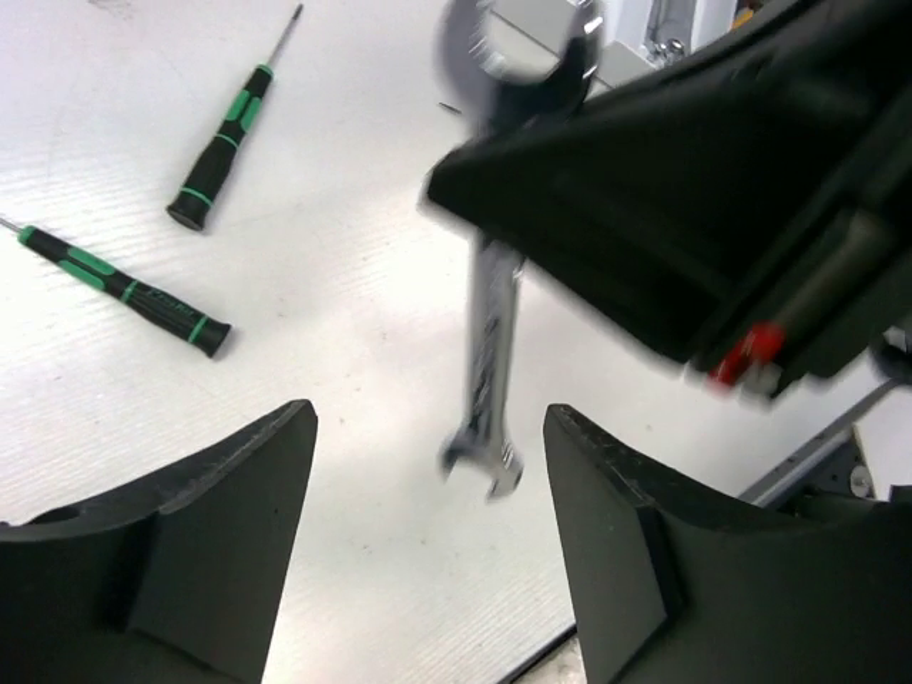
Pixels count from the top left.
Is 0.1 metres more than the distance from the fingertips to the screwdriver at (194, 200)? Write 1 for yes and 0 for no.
0

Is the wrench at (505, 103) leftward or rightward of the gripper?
Right

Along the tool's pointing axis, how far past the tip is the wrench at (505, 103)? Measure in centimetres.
Around 5 centimetres

